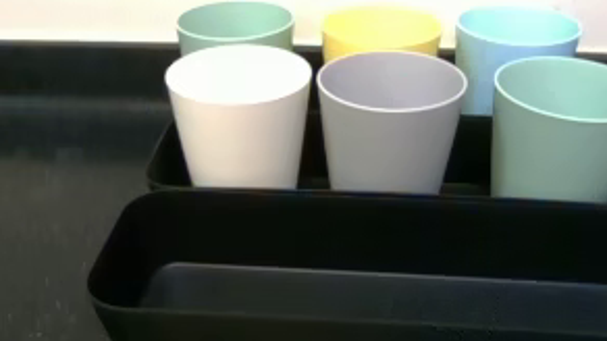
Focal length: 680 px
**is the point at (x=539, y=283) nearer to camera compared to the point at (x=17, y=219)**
yep

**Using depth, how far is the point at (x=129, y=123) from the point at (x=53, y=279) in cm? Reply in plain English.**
Just about 20.1 cm.

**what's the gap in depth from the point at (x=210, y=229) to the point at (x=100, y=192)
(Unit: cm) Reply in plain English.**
I'd say 8.8 cm.

